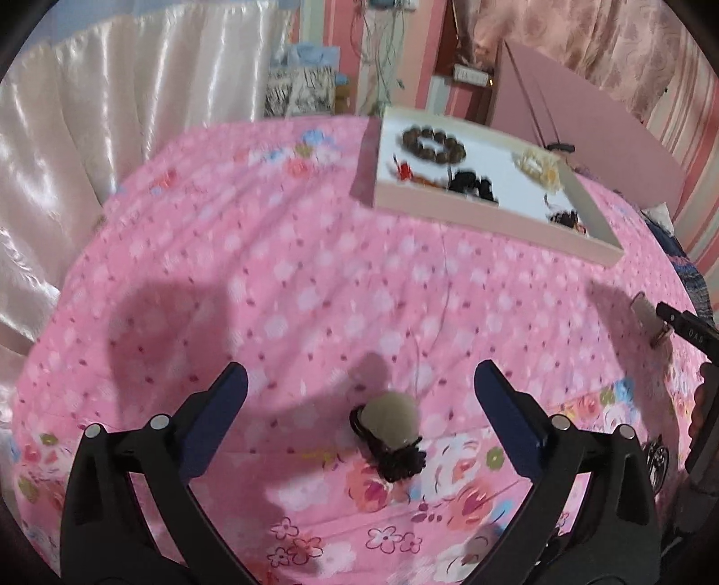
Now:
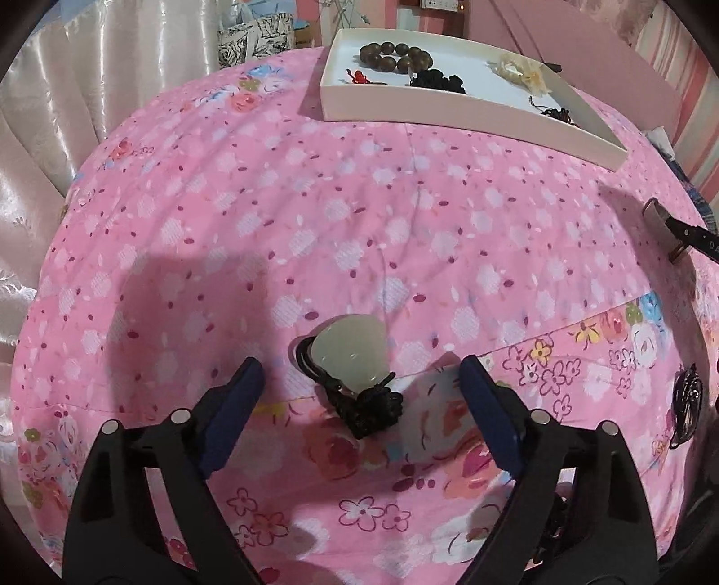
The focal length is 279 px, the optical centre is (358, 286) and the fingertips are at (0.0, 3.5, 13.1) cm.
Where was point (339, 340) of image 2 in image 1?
[382, 410]
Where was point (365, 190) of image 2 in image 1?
[406, 286]
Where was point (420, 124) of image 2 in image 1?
[452, 224]
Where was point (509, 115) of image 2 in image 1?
[524, 224]
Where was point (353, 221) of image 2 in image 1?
[396, 314]
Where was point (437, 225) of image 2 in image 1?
[460, 324]
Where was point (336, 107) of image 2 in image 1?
[385, 201]
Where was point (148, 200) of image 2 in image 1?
[207, 250]
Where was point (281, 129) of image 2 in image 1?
[335, 209]
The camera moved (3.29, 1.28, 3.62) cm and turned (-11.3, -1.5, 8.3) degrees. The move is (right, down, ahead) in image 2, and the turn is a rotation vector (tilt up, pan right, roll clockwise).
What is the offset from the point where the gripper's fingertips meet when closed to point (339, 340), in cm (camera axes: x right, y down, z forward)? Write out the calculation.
In image 1: (382, 410)
Lens distortion: too large to triangulate
Depth by eye ~ 11.6 cm
Right of the camera = (x - centre x) * depth / focal length = (339 - 358) * 11.6 / 279 = -0.8 cm
Down from the camera = (y - centre y) * depth / focal length = (340 - 286) * 11.6 / 279 = 2.2 cm
Offset = (right, down, depth) - fingertips = (-0.8, 2.2, 11.6) - (0.0, 3.5, 13.1) = (-0.8, -1.3, -1.5) cm
Between the fingers? maybe
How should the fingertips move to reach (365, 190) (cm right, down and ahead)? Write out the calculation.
In image 1: (406, 286)
Lens distortion: small
Without the rotation = (406, 286) rotated by (11.3, 1.5, -8.3) degrees = (410, 223)
Parallax in x = 410 - 365 = 45 px
Pixels from centre = 410 - 358 = 52 px
Depth = (focal length * move right - pixels from centre * move ahead) / parallax = (279 * 3.29 - 52 * 3.62) / 45 = (917.91 - 188.24) / 45 = 729.67 / 45 = 16.2 cm
Right of the camera ~ 0.4 cm
Down from the camera ~ -5.8 cm
Offset = (right, down, depth) - fingertips = (0.4, -5.8, 16.2) - (0.0, 3.5, 13.1) = (0.4, -9.3, 3.1) cm
Between the fingers? no
